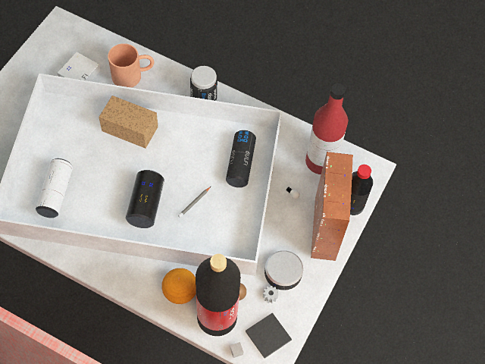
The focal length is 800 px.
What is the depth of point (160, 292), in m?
1.779
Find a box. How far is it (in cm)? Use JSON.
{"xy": [332, 206], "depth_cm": 165.6}
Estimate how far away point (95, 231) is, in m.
1.840
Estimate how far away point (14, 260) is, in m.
2.521
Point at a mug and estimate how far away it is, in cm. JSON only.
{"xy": [123, 59], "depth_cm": 204.7}
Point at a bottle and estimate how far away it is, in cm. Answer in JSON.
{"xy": [217, 295], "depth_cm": 152.7}
